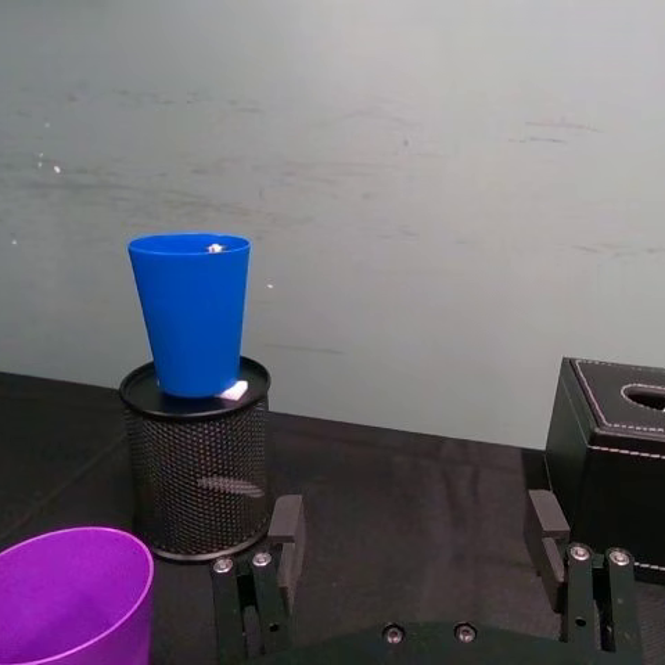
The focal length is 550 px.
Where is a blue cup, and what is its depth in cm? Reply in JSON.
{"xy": [189, 273], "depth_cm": 26.3}
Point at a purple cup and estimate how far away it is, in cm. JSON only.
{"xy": [63, 599], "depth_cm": 21.3}
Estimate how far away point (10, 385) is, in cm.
51.4
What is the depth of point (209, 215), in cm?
76.7
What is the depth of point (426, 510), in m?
0.376
